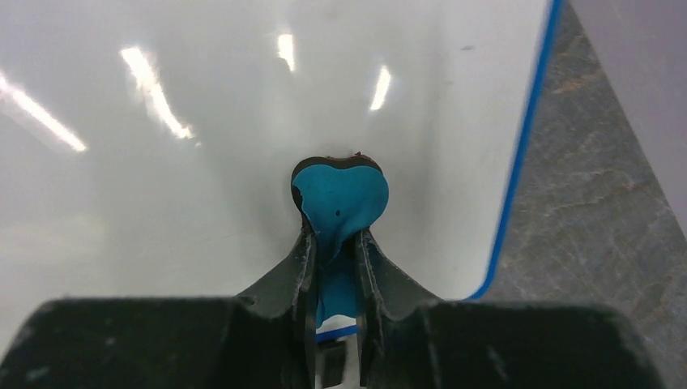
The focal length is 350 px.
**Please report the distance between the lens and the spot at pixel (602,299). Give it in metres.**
The camera is 0.262 metres from the spot at pixel (602,299).

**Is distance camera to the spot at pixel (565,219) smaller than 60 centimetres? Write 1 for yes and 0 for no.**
1

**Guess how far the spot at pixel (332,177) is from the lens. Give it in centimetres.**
It's 12.9 centimetres away.

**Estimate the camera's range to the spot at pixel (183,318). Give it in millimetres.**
Somewhere near 34 millimetres.

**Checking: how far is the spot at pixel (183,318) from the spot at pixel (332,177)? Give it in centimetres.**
9.7 centimetres or so.

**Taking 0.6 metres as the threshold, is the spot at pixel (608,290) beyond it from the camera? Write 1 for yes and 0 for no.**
0

